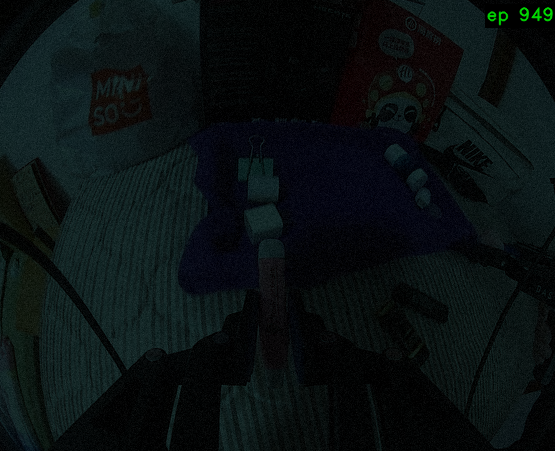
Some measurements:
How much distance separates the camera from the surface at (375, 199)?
About 10.2 in.
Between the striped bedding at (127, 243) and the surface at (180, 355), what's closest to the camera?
The surface at (180, 355).
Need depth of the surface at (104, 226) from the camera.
About 7.9 in.
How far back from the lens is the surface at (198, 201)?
About 9.2 in.
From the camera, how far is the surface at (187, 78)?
About 8.9 in.
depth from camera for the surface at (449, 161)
About 12.6 in.
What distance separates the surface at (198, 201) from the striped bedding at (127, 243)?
About 3.7 in.
